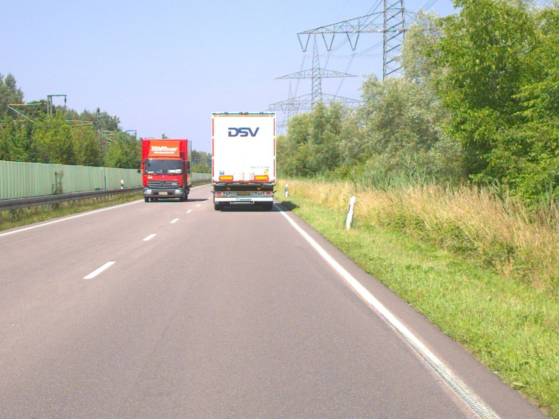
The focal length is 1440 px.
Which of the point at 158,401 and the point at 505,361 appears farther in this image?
the point at 505,361

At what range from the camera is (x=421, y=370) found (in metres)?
11.2

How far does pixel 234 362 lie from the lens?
38.7ft

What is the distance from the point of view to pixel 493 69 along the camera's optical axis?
4197cm

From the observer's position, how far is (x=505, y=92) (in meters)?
43.7

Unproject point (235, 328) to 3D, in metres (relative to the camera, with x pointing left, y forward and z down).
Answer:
(0.44, 14.34, 1.17)

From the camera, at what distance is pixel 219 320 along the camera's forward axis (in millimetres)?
15462

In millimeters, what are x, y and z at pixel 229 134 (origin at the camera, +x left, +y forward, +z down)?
(1949, 56679, -2906)

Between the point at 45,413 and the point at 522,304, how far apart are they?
7920 mm

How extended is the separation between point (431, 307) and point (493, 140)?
24.6 metres

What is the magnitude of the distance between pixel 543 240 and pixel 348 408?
1109 centimetres

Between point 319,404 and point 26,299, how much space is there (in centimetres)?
844

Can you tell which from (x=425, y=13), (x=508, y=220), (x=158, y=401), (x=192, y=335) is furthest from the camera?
(x=425, y=13)

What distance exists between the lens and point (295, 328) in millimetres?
14341

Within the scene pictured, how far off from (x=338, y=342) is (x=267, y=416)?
13.2ft

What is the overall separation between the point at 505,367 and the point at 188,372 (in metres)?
2.46

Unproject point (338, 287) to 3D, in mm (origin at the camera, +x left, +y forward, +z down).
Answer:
(-780, 19268, 1034)

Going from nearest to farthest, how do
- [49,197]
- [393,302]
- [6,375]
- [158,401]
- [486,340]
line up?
[158,401] < [6,375] < [486,340] < [393,302] < [49,197]

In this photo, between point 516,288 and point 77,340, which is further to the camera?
point 516,288

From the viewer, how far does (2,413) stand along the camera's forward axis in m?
9.34

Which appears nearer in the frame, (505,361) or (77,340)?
(505,361)

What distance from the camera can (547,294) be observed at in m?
18.4

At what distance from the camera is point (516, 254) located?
21.5 metres
